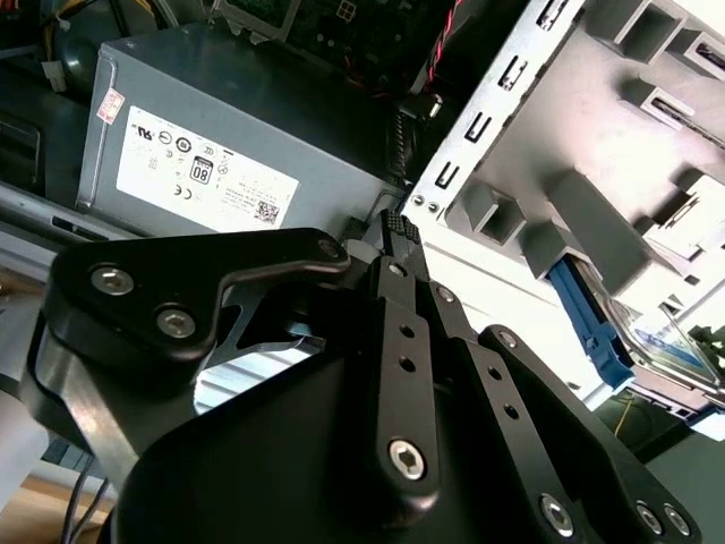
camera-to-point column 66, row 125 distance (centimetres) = 30
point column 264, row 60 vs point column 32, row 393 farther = point column 264, row 60
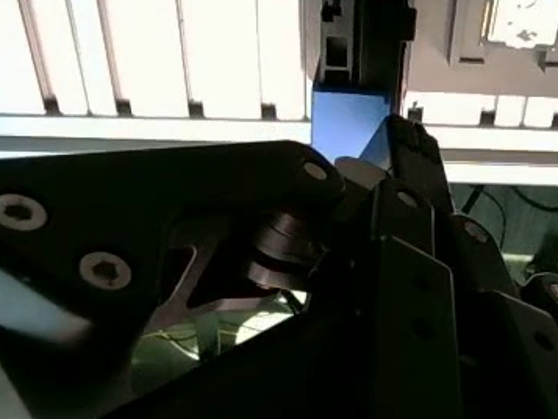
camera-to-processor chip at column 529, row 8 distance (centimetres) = 27
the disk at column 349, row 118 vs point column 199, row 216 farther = disk at column 349, row 118
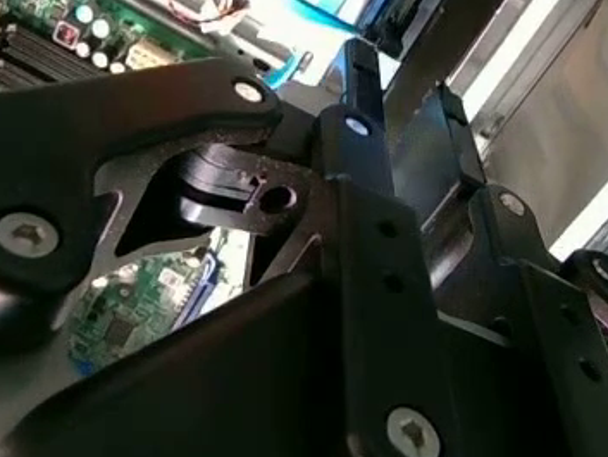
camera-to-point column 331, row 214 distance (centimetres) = 9
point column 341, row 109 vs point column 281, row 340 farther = point column 341, row 109
